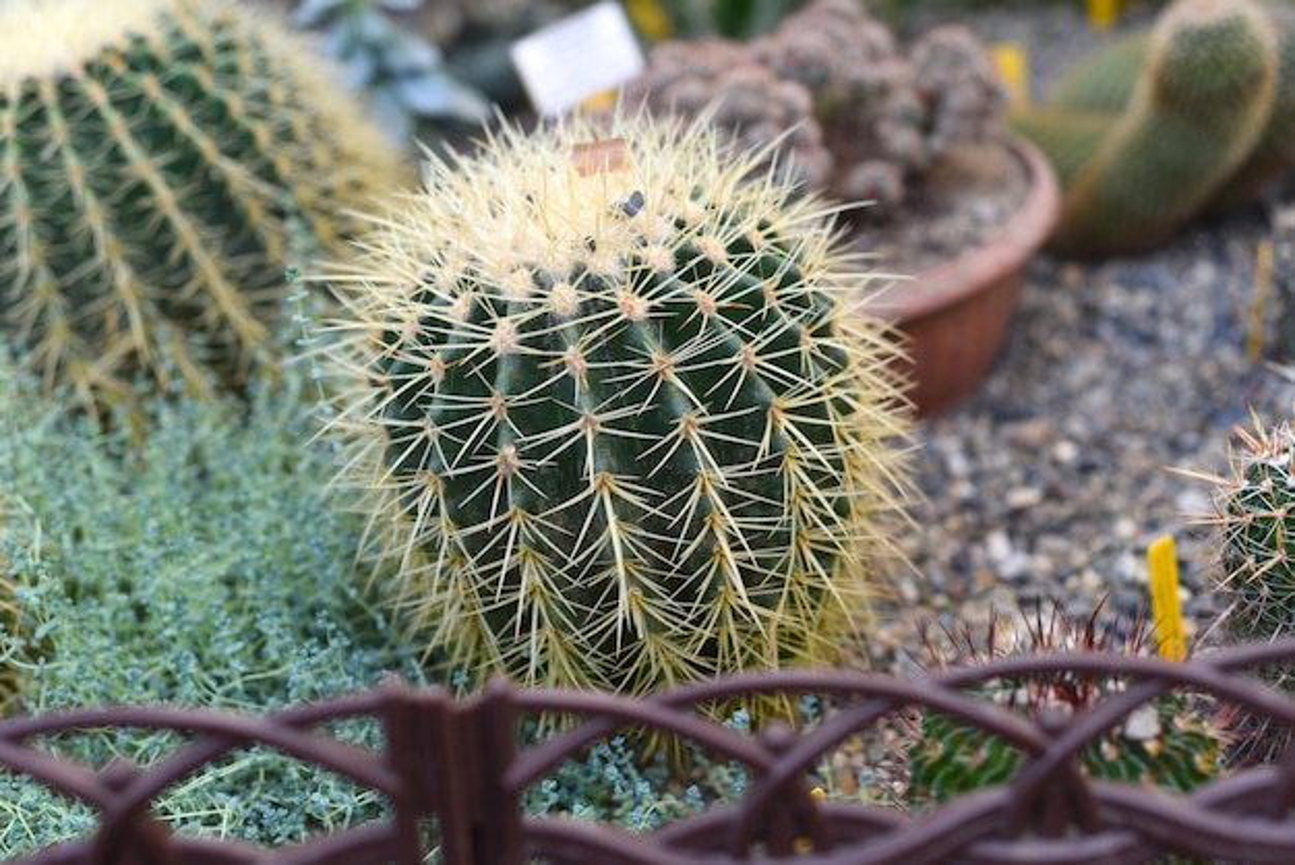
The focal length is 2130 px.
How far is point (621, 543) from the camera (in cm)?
98.2
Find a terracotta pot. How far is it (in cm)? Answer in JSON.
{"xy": [971, 296], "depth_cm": 140.0}
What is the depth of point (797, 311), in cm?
102.4
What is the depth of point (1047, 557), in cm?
128.0
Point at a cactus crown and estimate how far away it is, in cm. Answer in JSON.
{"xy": [619, 410], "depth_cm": 96.8}
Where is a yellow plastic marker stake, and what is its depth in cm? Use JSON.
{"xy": [1165, 599], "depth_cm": 105.6}
